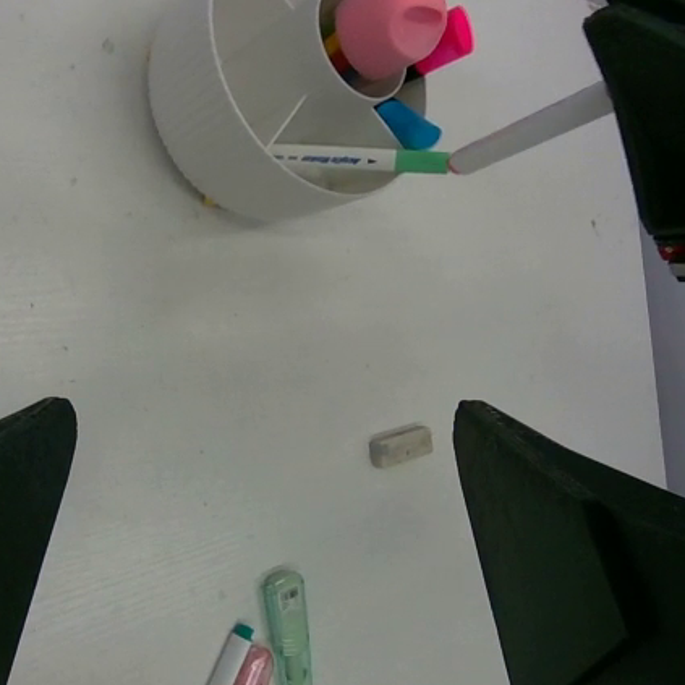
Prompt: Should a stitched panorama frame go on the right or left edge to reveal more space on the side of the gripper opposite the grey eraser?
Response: left

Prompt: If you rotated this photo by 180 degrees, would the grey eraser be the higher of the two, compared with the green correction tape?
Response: no

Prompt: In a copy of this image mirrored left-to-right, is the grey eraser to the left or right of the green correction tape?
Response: left

